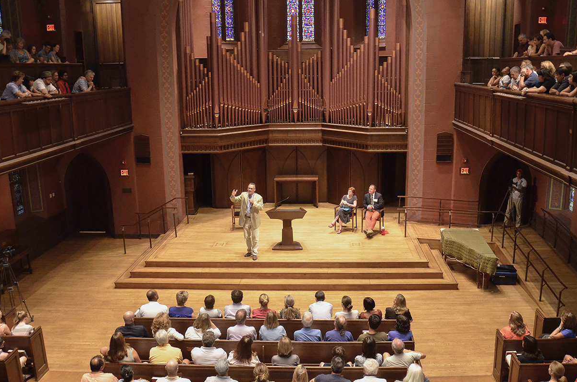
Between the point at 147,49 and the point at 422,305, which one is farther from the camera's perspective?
the point at 147,49

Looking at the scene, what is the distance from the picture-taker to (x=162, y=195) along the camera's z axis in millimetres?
15811

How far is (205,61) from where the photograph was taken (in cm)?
1766

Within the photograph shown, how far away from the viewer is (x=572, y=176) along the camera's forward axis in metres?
8.19

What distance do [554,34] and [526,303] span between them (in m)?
7.19

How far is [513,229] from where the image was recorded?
1519 centimetres

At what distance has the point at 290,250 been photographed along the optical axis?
1327 cm

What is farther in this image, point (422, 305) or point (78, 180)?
point (78, 180)

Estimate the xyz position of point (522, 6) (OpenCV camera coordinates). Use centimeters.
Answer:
(607, -479, 1521)

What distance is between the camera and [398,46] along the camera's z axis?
15429mm

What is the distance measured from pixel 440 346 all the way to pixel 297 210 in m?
4.54

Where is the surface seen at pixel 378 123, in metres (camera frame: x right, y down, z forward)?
(2.41, -1.82, 15.79)

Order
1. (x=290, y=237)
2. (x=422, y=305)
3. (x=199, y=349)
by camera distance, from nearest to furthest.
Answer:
1. (x=199, y=349)
2. (x=422, y=305)
3. (x=290, y=237)

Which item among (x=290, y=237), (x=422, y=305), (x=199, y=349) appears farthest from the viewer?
(x=290, y=237)

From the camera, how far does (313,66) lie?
16.4m

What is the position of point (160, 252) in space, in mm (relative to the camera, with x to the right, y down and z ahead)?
(-2894, 1391, 13520)

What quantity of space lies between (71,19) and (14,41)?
2.24 metres

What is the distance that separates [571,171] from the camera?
27.3 feet

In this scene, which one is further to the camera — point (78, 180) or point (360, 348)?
point (78, 180)

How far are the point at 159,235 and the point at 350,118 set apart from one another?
6.01 m

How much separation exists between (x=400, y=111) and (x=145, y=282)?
784 cm

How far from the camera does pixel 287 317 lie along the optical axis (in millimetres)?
8843

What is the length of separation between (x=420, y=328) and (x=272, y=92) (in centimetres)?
867
